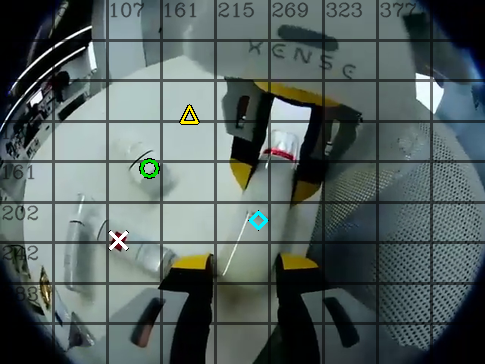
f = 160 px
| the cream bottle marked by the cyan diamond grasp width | 4 centimetres |
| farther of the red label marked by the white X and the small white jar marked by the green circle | the small white jar |
